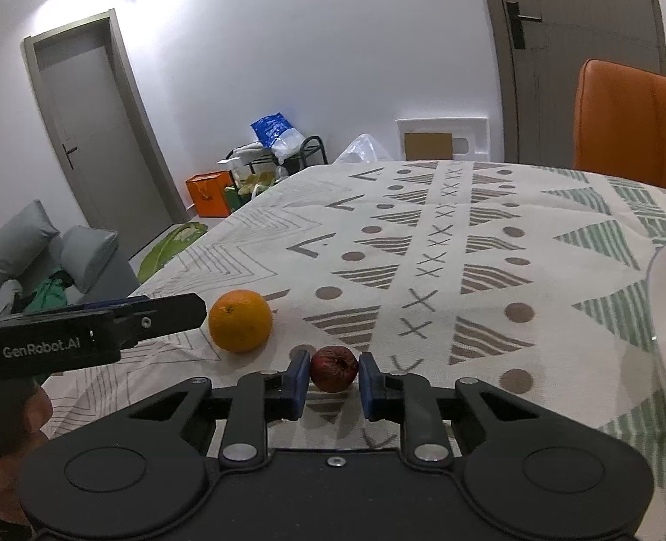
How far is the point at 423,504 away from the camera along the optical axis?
0.136ft

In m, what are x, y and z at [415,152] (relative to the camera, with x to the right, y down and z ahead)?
(0.406, -0.587, 1.518)

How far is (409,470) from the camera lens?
51 mm

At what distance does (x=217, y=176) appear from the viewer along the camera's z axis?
2206 mm

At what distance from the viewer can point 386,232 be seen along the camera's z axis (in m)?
0.284

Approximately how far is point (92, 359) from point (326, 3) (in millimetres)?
1803

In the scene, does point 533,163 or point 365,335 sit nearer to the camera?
point 365,335

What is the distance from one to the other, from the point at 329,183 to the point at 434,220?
0.179 metres

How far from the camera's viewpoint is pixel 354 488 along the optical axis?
4.7cm

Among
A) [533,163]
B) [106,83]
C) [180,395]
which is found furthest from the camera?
[106,83]

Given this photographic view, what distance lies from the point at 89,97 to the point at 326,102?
6.085 feet

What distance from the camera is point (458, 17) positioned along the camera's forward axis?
1046mm

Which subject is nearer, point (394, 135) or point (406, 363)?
point (406, 363)

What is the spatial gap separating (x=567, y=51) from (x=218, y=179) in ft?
7.504

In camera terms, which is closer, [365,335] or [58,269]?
[365,335]

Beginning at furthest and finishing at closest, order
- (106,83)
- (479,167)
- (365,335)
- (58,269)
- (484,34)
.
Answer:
1. (106,83)
2. (58,269)
3. (484,34)
4. (479,167)
5. (365,335)

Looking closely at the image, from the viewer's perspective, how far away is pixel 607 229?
0.207m

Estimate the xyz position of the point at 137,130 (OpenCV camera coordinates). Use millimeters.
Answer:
(-1563, -1131, 2101)

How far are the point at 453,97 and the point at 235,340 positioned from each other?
1.545 m

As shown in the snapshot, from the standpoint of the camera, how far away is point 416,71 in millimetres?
1315

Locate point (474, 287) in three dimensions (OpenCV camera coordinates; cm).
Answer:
(9.0, 1.0, 19.4)

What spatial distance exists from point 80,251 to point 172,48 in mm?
1607

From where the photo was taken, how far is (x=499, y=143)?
133.4cm
